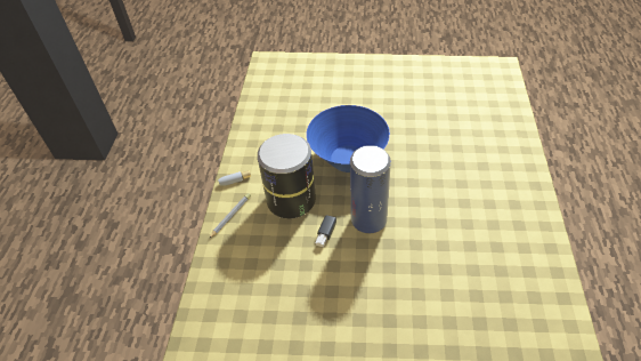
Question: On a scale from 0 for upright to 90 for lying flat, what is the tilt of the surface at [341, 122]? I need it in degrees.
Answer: About 31 degrees.

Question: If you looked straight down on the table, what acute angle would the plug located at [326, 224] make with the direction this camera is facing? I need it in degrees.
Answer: About 25 degrees.

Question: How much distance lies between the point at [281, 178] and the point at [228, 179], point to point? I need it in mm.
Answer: About 144 mm.

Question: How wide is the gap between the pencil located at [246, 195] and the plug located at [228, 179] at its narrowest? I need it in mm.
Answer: About 28 mm.

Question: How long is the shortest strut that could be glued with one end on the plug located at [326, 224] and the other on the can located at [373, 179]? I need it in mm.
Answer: About 21 mm.

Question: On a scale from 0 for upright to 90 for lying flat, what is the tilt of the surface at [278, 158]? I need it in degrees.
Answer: About 90 degrees.

